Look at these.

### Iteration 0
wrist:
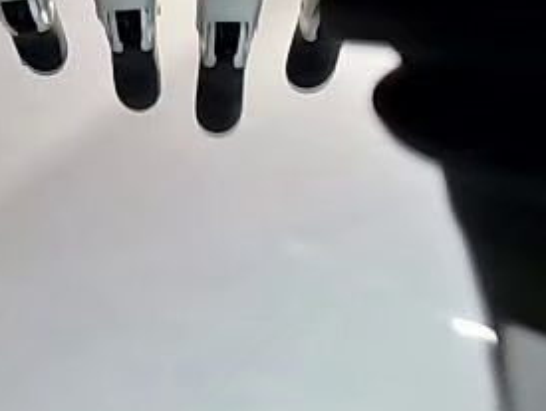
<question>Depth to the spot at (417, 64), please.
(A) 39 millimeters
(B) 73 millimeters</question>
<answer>B</answer>
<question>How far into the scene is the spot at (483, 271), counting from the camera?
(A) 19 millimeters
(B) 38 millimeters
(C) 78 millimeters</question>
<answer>C</answer>
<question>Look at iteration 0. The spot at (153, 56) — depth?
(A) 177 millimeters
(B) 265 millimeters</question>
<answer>A</answer>
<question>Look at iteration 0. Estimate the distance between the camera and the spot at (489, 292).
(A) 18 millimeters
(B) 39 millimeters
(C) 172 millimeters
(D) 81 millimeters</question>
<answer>D</answer>

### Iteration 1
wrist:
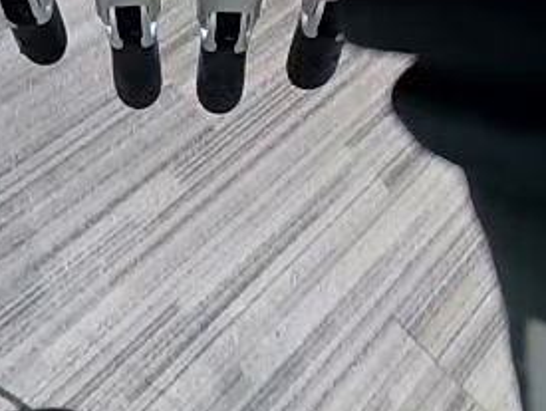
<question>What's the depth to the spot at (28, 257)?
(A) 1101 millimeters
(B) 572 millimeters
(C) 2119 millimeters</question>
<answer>B</answer>
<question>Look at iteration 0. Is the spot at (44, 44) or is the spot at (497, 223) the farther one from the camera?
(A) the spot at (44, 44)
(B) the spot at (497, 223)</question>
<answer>A</answer>
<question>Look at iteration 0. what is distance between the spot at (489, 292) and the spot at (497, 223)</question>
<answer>14 millimeters.</answer>
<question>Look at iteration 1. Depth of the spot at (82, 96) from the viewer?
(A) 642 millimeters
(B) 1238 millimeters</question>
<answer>A</answer>
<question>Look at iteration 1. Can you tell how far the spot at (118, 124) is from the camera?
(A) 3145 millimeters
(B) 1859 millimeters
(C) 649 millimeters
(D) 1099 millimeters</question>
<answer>C</answer>
